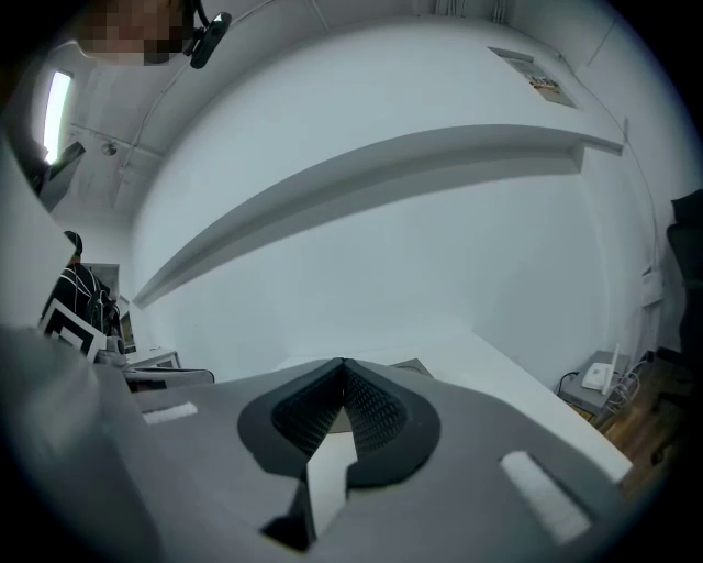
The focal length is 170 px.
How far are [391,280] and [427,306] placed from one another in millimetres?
167

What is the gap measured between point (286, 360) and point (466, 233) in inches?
36.67

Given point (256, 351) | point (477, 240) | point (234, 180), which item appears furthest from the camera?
point (256, 351)

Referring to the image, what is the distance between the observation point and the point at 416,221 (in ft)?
1.933

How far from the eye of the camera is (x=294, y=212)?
2.405ft

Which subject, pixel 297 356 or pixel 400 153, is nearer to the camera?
pixel 400 153

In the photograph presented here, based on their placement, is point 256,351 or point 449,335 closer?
point 449,335

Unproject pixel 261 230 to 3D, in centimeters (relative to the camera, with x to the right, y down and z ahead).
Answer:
(-44.8, -24.2, 78.9)

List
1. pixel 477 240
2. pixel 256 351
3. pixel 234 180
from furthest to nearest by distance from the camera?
1. pixel 256 351
2. pixel 234 180
3. pixel 477 240

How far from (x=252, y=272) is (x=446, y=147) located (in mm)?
1067

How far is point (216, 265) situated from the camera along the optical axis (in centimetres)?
89.9

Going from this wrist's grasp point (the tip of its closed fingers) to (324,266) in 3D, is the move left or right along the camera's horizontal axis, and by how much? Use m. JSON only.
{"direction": "left", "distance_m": 0.094}

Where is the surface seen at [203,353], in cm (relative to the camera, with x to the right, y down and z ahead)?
(-111.9, 59.1, 97.7)

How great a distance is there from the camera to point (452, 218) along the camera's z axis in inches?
21.72

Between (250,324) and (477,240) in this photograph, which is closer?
(477,240)

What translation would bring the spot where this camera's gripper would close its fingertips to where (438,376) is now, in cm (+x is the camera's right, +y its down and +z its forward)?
(23.9, 20.2, 25.3)

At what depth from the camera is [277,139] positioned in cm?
57.3

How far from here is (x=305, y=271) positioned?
0.716 meters

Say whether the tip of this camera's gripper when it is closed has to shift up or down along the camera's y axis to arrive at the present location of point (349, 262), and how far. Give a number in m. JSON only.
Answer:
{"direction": "up", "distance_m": 0.113}

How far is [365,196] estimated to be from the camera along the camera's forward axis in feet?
2.106

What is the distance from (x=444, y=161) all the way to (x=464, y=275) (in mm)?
473

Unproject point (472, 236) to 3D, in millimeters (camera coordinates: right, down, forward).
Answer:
(467, -151, 531)

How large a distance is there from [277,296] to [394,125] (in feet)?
2.793

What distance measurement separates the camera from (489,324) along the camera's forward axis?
512 millimetres

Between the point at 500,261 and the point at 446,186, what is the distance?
35.6cm

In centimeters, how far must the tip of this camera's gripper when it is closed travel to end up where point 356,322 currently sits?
56.5

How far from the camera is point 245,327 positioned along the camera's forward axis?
824 millimetres
